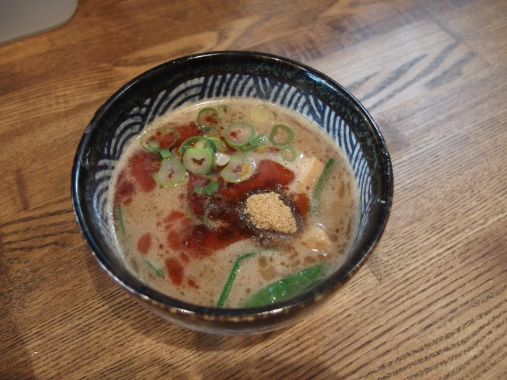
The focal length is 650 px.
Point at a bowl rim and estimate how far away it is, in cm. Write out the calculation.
Position in the image: (257, 311)
Opposite edges: (79, 220), (392, 198)
Size in the image = sqrt((392 - 79)^2 + (220 - 198)^2) = 314 px
True size ≈ 12.9 cm
Distance from the camera = focal length * true size / size in the image = 650 * 12.9 / 314 = 26.7 cm
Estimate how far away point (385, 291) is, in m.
0.34
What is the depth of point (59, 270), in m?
0.34
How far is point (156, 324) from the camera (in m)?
0.32
